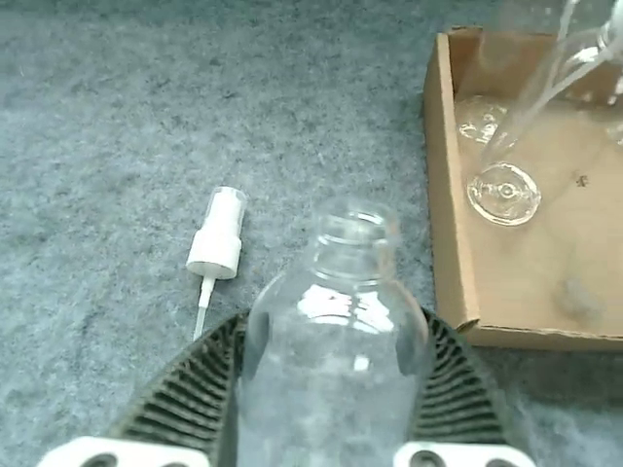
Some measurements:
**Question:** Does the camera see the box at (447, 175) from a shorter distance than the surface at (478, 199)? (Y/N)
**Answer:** Y

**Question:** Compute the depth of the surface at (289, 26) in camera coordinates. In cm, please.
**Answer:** 28.2

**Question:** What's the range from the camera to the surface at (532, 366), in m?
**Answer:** 0.198

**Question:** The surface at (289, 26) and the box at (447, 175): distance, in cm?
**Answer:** 15.7

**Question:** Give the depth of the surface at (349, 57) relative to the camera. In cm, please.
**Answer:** 27.2

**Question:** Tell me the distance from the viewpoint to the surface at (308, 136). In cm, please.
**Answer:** 24.7

